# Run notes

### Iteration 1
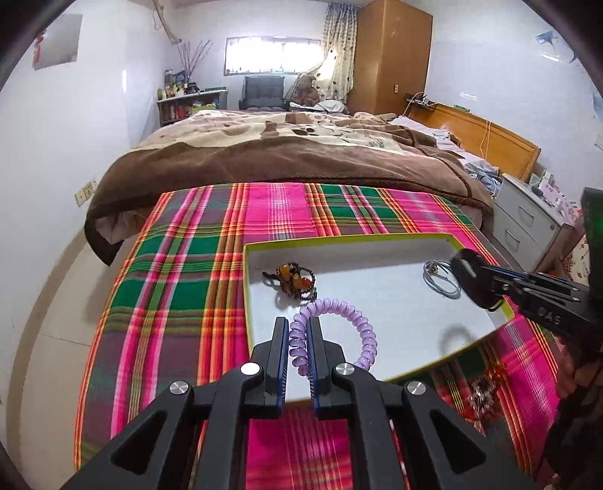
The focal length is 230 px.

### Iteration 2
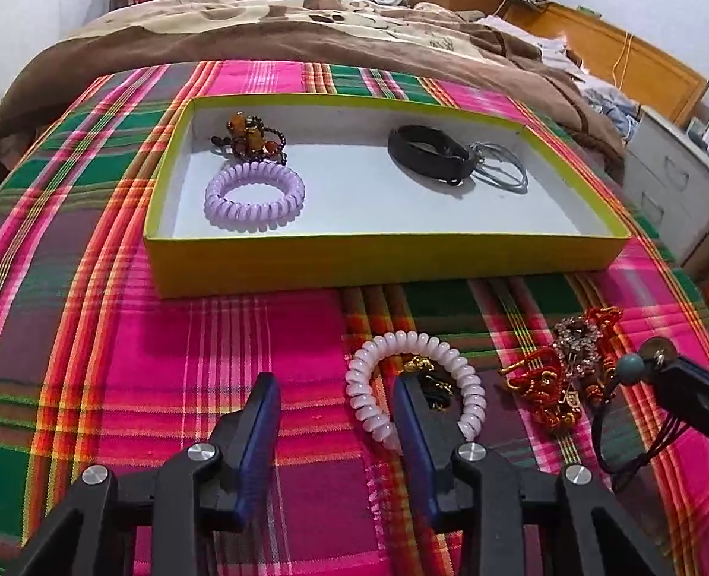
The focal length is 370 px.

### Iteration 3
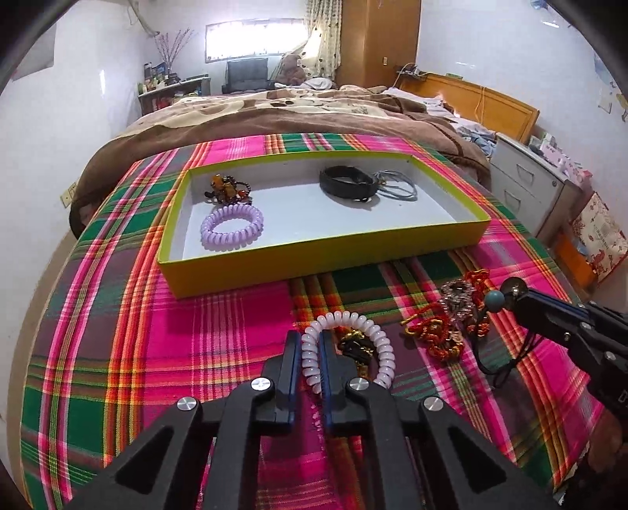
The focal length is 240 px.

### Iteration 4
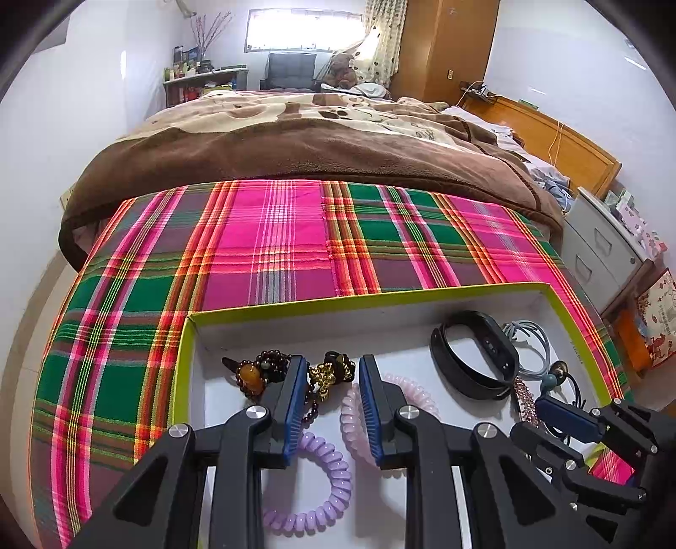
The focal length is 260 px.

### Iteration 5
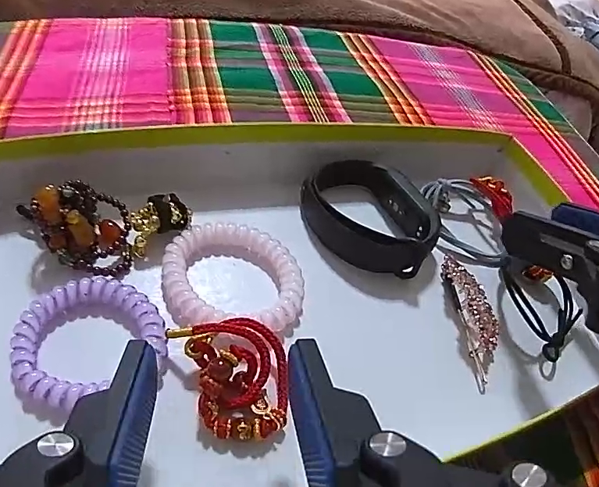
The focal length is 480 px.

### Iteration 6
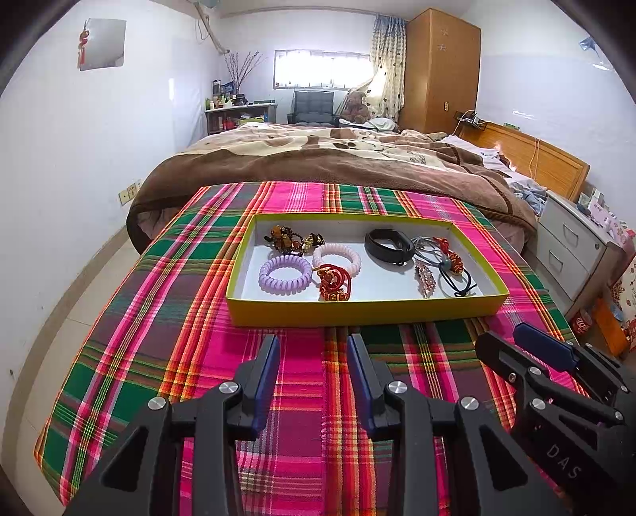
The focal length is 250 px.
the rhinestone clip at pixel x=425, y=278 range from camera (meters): 0.255
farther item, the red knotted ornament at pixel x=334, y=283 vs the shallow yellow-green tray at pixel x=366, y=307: red knotted ornament
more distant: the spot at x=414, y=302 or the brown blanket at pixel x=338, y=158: brown blanket at pixel x=338, y=158
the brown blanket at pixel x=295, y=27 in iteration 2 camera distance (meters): 0.718
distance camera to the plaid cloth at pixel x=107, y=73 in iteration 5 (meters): 0.279
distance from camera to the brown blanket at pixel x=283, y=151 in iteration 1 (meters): 0.726
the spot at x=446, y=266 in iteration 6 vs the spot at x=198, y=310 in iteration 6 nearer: spot at x=198, y=310 in iteration 6
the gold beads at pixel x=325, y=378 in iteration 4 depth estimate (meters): 0.129
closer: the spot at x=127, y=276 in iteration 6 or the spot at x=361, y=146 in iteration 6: spot at x=127, y=276 in iteration 6
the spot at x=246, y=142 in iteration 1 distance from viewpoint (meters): 0.713
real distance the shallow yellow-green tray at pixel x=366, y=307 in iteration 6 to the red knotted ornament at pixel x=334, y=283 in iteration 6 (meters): 0.053
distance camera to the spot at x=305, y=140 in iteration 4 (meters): 0.564
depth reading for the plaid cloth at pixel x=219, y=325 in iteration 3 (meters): 0.137
